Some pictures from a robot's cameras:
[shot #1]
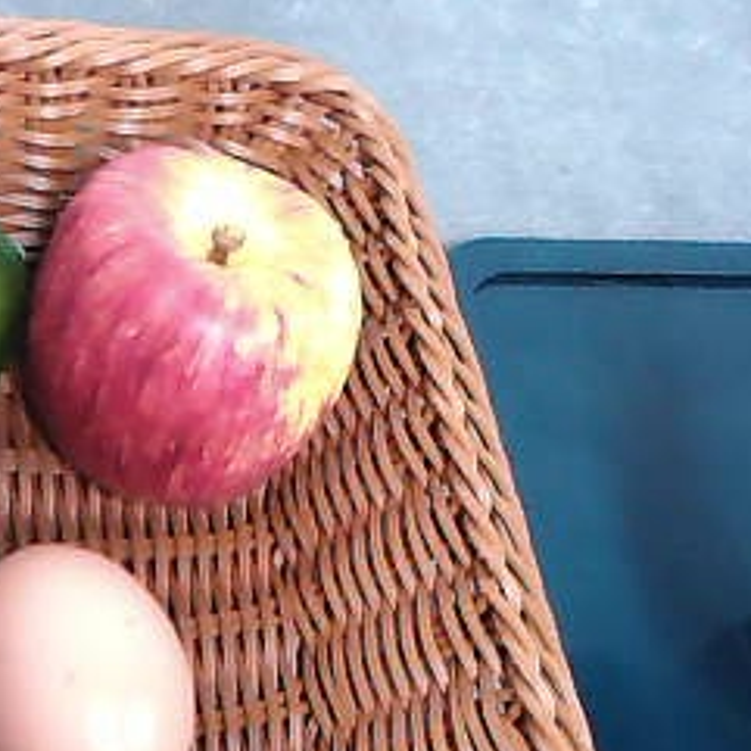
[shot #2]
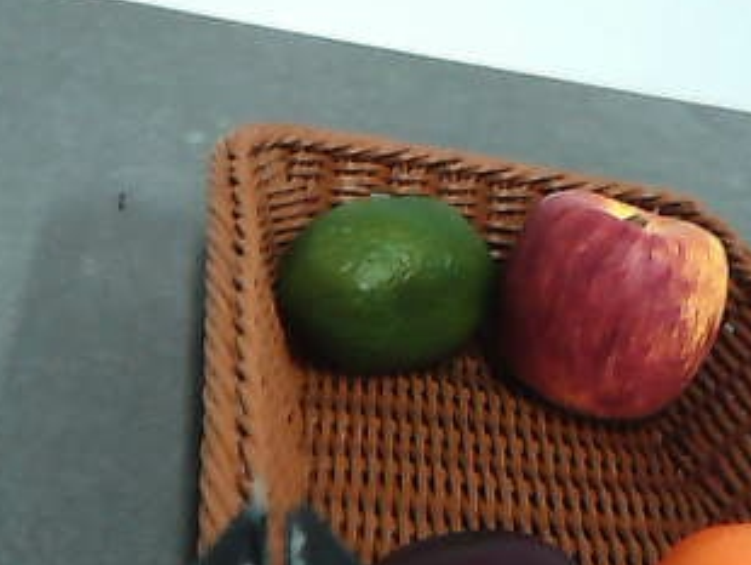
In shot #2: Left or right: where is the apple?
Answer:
right
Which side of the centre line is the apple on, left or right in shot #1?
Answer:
left
